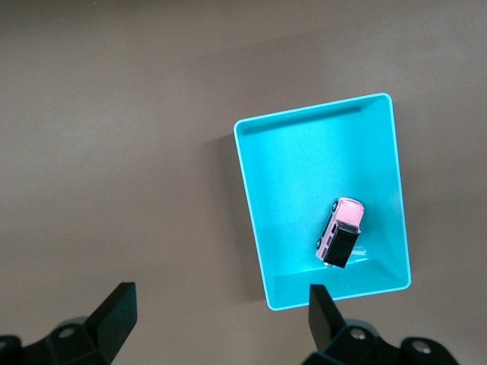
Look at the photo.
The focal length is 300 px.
**Which half of the picture (left or right) would you mask so that the pink jeep toy disappears?**
right

**Is the right half of the image free of the pink jeep toy?**
no

